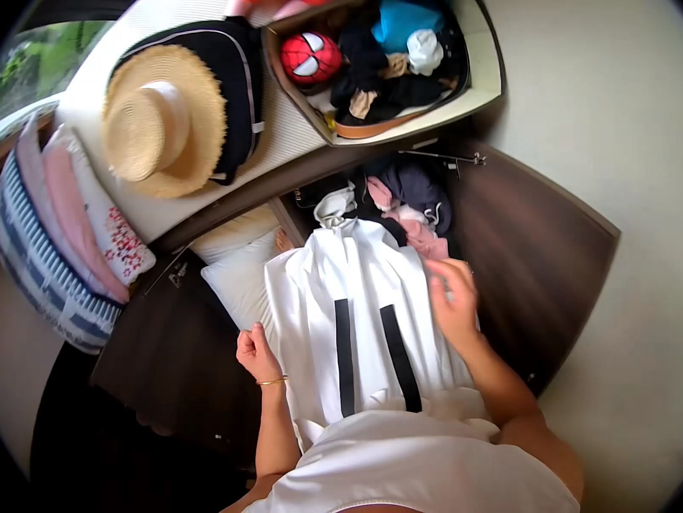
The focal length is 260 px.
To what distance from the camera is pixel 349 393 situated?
1.415 ft

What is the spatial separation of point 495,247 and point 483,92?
34.7cm

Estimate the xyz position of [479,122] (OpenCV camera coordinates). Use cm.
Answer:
(30.8, -30.3, 47.5)

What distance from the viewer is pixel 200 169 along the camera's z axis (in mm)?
462

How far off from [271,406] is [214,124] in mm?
503

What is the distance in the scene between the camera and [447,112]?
37.1 cm

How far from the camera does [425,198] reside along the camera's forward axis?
0.708 meters

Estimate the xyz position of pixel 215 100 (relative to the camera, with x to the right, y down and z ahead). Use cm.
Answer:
(-22.7, -27.3, 36.8)

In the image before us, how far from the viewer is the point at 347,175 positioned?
2.475 feet

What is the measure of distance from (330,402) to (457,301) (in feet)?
1.026

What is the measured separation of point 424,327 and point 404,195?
0.406m

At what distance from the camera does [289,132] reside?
490 millimetres

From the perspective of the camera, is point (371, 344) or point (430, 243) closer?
point (371, 344)

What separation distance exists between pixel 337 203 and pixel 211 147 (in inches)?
16.42

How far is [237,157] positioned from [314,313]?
38.7 cm

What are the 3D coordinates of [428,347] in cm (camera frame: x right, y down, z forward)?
(17.0, 18.0, 47.9)

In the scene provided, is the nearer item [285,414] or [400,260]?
[285,414]

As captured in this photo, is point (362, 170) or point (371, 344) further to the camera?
point (362, 170)

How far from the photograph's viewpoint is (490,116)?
1.364ft

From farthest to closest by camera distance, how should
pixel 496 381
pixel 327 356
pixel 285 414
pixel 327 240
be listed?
pixel 327 240 > pixel 327 356 > pixel 285 414 > pixel 496 381

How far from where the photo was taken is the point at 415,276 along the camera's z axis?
0.589 m

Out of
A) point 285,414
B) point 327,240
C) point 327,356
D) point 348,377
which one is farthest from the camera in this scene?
point 327,240

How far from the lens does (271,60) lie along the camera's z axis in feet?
0.982
